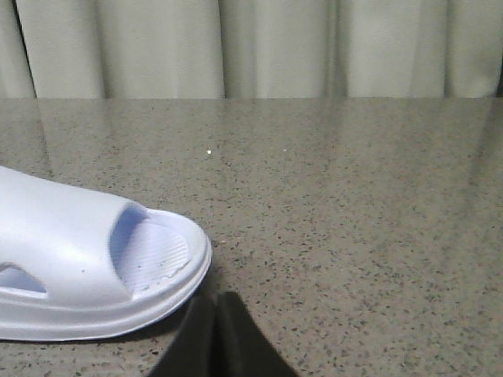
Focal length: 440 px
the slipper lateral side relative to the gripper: left
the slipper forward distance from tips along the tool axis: 3.2 inches
